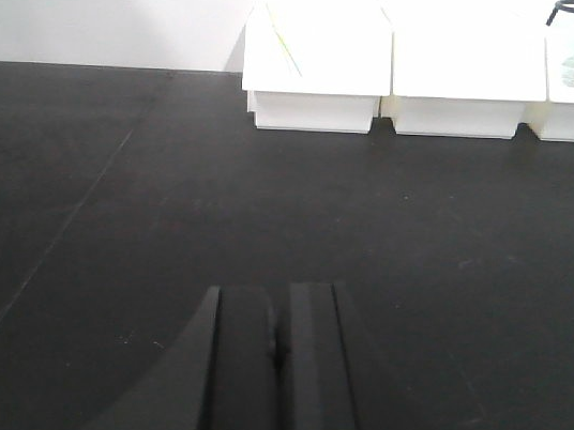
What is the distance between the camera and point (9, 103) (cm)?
63.9 cm
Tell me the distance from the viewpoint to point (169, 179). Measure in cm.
49.2 cm
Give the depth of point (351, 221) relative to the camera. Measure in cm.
44.2 cm
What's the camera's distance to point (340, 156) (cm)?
54.3 cm
